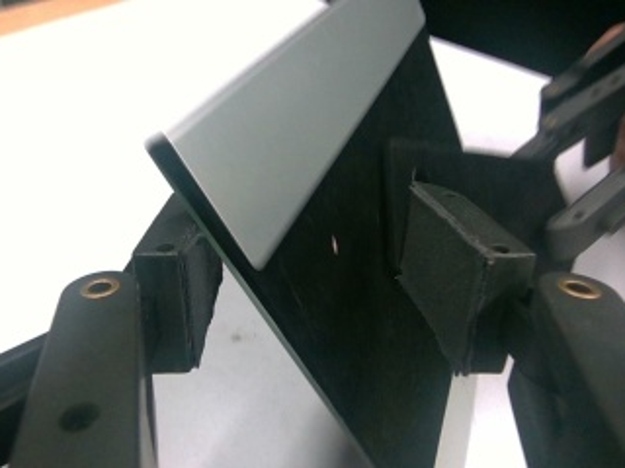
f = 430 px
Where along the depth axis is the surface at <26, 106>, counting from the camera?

10.3 in or so.

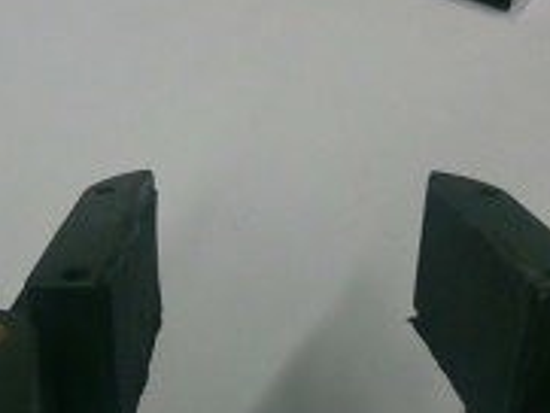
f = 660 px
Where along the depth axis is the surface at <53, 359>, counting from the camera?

3.0 in or so.

